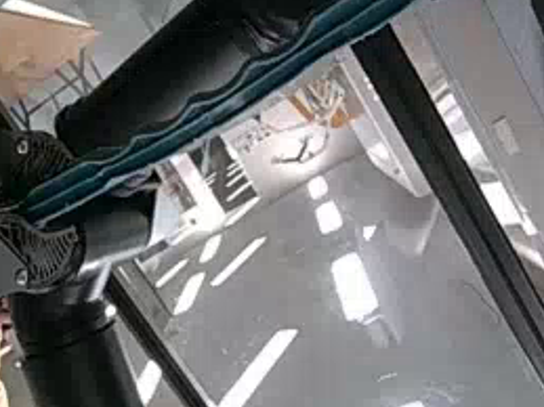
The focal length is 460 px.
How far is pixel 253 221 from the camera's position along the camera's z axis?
614 millimetres

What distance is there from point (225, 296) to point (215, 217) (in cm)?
11.9

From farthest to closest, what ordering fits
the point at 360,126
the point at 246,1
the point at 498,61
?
the point at 360,126
the point at 498,61
the point at 246,1

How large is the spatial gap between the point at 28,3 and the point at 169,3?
21.1 cm

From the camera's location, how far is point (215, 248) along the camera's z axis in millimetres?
632

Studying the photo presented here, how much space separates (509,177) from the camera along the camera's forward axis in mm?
471

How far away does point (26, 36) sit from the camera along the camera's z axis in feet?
2.063

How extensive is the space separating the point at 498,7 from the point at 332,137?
209 mm

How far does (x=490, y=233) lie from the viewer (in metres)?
0.496

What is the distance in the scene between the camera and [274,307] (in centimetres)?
64.2

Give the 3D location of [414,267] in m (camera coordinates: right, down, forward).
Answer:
(0.177, 0.081, 0.594)

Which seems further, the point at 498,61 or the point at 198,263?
the point at 198,263

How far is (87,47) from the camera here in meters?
0.627

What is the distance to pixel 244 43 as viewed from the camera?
0.284 meters

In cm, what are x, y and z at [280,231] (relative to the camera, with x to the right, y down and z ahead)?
(0.9, 3.8, 61.3)

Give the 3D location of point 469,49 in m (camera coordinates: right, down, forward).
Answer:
(0.180, -0.143, 0.444)

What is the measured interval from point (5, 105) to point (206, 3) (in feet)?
1.703

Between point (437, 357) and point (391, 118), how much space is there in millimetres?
329

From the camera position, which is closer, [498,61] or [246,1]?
[246,1]

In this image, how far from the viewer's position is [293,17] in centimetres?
26.5

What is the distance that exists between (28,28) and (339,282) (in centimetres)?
56.9

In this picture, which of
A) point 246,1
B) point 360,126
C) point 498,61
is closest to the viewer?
point 246,1
